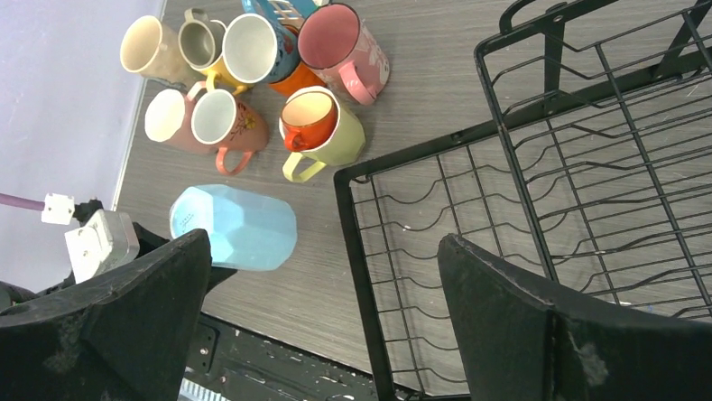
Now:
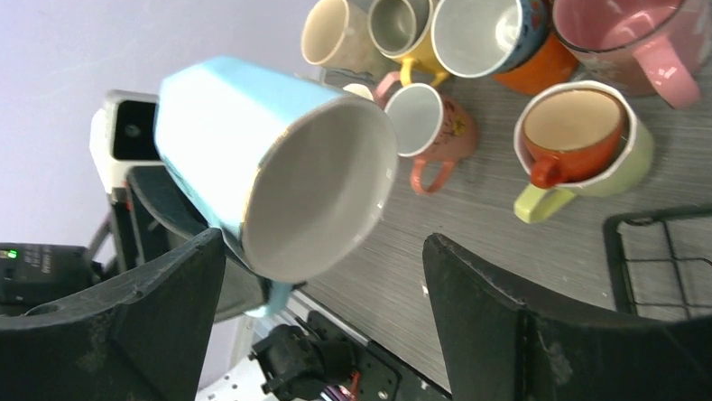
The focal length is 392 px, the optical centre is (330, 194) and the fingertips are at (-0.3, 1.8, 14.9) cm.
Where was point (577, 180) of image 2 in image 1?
[314, 146]
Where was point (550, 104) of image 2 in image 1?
[296, 100]
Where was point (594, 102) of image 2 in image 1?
[320, 98]
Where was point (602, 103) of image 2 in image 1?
[323, 98]
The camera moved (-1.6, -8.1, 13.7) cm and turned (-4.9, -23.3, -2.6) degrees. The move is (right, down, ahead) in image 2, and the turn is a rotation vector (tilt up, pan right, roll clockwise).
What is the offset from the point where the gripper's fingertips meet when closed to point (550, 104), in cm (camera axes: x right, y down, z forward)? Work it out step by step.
Match in image 1: (296, 100)
Lens distortion: small
With the camera's turn undone = (296, 100) rotated by (4.9, 23.3, 2.6) degrees = (467, 60)
Disparity in x = 467 − 550 = -83 px
Pixels from centre = 467 − 330 = 137 px
Depth = (focal length × move right − pixels from centre × move ahead) / disparity = (392 × (-1.6) − 137 × 13.7) / (-83) = (-627.2 − 1876.9) / (-83) = -2504.1 / (-83) = 30.2 cm
Right of the camera ≈ 17.1 cm
Down from the camera ≈ -7.0 cm
From the fingertips = (right, down, depth) − fingertips = (17.1, -7.0, 30.2) − (-0.3, 1.8, 14.9) = (17.4, -8.8, 15.3) cm
If I closed now, would that point be between the fingertips? no
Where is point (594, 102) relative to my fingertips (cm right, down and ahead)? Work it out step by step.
Match in image 1: (320, 98)
Lens distortion: small
With the camera's turn undone = (320, 98) rotated by (4.9, 23.3, 2.6) degrees = (495, 55)
Disparity in x = 495 − 594 = -99 px
Pixels from centre = 495 − 330 = 165 px
Depth = (focal length × move right − pixels from centre × move ahead) / disparity = (392 × (-1.6) − 165 × 13.7) / (-99) = (-627.2 − 2260.5) / (-99) = -2887.7 / (-99) = 29.2 cm
Right of the camera ≈ 19.9 cm
Down from the camera ≈ -6.9 cm
From the fingertips = (right, down, depth) − fingertips = (19.9, -6.9, 29.2) − (-0.3, 1.8, 14.9) = (20.2, -8.7, 14.3) cm
If I closed now, would that point be between the fingertips? no
